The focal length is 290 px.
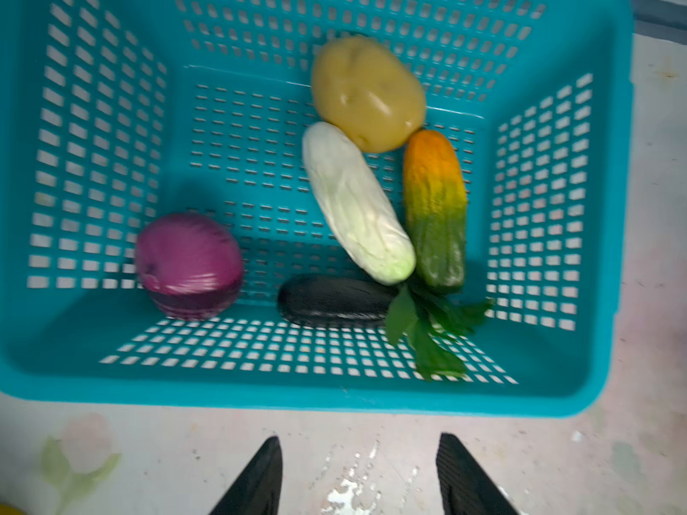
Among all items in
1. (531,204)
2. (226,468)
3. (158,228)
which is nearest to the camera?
(158,228)

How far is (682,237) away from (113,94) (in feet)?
1.761

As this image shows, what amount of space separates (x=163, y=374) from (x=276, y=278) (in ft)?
0.381

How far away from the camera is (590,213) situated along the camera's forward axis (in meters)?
0.182

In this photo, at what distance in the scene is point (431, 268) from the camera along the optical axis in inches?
9.12

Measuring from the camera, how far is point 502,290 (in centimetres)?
24.2

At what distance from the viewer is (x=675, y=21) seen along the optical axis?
333 mm

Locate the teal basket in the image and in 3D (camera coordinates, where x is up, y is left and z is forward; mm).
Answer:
(270, 401), at (-73, 39, 152)

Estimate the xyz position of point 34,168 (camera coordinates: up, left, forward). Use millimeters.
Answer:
(44, 164, 168)

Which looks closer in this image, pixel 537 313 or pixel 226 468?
pixel 537 313

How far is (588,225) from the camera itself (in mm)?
182

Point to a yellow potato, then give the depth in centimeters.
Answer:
(368, 93), 21.6 centimeters

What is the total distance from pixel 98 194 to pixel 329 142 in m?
0.155

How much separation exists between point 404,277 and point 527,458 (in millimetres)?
223

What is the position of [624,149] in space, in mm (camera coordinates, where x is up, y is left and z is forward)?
(63, -179, 178)

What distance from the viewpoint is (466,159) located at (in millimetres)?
280

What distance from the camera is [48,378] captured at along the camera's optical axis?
147 mm

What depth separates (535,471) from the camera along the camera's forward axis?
266 millimetres

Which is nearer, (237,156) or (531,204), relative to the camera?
(531,204)
